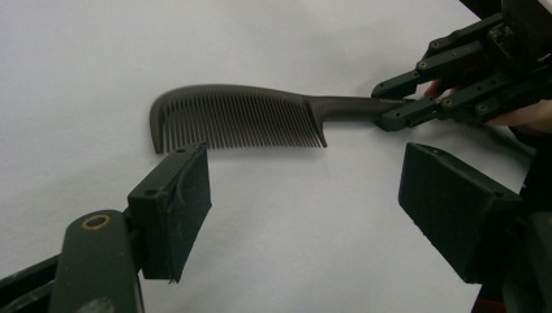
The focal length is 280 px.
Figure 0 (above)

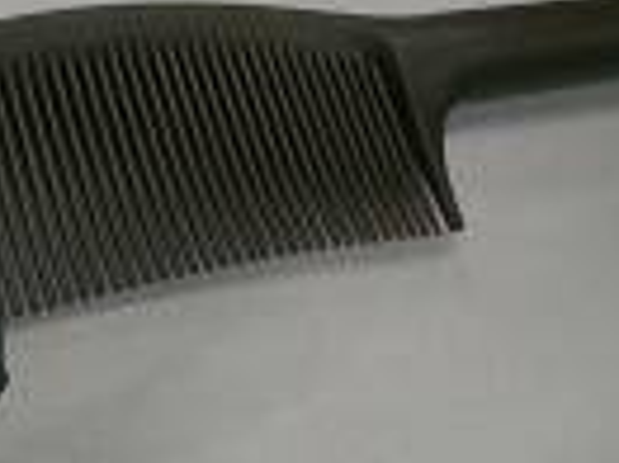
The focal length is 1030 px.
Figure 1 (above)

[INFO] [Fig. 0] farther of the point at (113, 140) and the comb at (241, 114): The comb at (241, 114).
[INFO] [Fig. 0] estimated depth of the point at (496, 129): 12.0 inches.
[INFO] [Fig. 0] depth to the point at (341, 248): 6.6 inches.
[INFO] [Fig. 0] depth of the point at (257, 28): 9.5 inches.
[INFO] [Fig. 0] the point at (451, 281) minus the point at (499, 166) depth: -3.4 inches.
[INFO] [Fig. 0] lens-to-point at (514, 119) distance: 9.2 inches.
